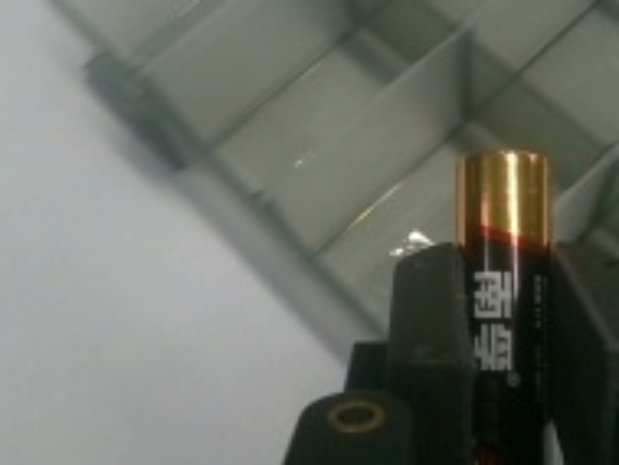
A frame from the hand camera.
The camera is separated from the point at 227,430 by 19.1 centimeters.
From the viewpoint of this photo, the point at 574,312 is 8.4 centimeters away.
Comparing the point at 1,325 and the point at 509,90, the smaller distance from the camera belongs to the point at 509,90.
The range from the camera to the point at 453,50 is 17.3 centimeters.
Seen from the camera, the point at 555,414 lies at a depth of 9.0 centimeters.
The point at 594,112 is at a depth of 19.7 centimeters.
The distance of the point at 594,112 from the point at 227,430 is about 13.5 centimeters.
